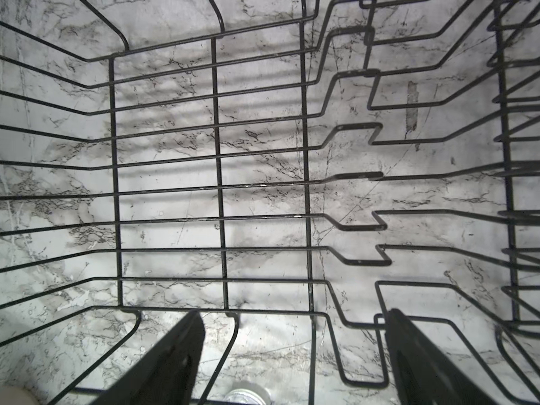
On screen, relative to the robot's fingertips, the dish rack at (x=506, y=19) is higher.
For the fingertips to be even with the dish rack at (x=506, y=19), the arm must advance 16.2 cm.
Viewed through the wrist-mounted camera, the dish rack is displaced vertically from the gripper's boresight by 12.6 cm up.
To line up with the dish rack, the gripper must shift right.
